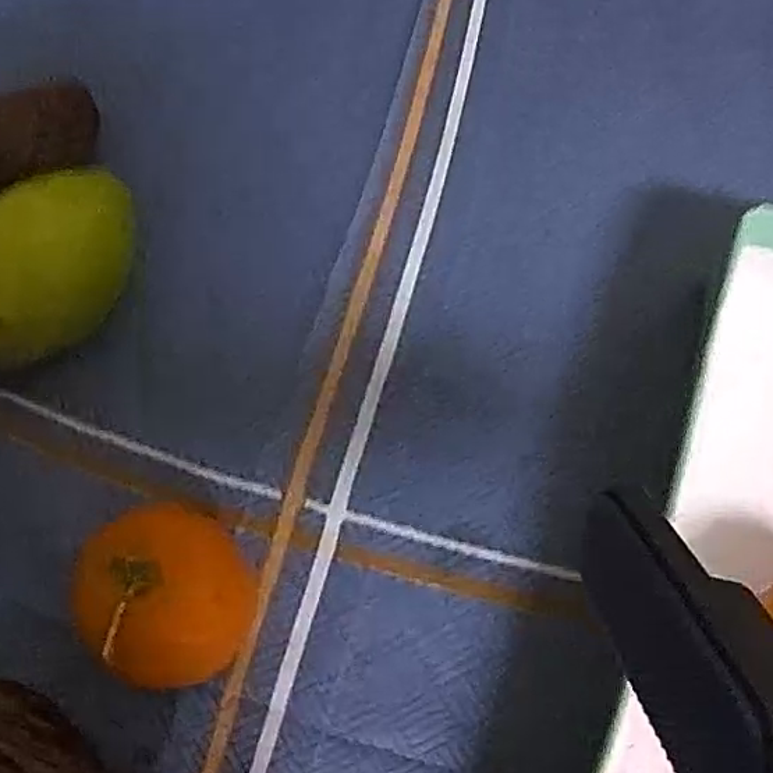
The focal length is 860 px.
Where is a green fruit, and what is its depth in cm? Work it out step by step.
Location: (38, 263)
Edges: (3, 191), (78, 341)
Size in the image = √((78 − 3)² + (341 − 191)²) = 168 px
Physical size ≈ 3.7 cm
Depth = focal length × physical size / size in the image = 860 × 3.7 / 168 = 18.9 cm
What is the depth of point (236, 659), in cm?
15.8
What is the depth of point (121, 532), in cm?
15.0
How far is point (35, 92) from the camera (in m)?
0.209
